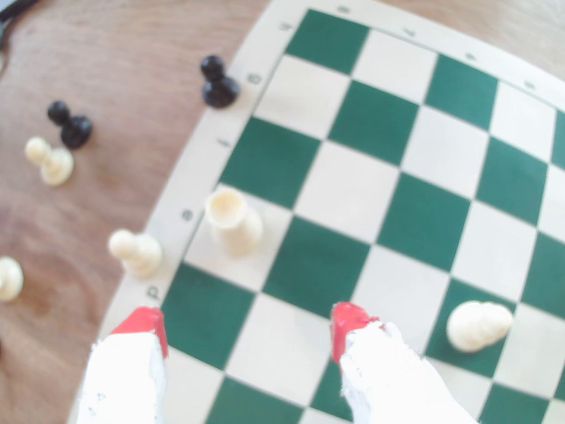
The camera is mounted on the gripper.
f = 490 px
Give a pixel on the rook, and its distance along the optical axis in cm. (232, 222), 18.3 centimetres
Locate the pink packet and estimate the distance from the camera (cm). not in view
